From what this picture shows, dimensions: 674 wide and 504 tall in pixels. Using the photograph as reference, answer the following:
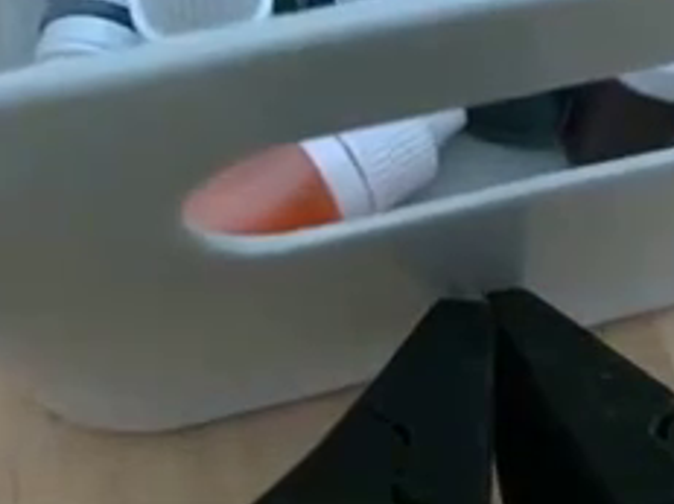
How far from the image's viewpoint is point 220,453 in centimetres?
13.2

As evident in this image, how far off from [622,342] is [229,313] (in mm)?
65

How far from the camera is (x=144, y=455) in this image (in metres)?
0.132

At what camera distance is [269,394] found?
0.127m

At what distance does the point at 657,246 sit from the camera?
110mm

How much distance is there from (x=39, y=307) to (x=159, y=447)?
49 millimetres

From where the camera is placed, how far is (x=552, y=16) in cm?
6.2

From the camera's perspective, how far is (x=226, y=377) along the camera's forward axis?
0.117 m

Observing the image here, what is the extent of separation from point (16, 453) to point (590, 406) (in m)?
0.086

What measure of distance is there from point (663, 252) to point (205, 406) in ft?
0.201

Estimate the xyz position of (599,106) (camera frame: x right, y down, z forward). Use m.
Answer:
(0.035, -0.019, 0.123)

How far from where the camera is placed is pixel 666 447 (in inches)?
2.68

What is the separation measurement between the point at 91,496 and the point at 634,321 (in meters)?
0.079

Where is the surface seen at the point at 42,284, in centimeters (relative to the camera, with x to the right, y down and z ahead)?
(-2.5, 0.3, 8.4)

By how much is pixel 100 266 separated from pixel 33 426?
60 millimetres

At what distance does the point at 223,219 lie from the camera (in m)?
0.118

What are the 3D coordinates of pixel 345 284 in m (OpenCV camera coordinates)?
(0.001, 0.003, 0.099)

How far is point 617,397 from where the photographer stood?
0.077 m
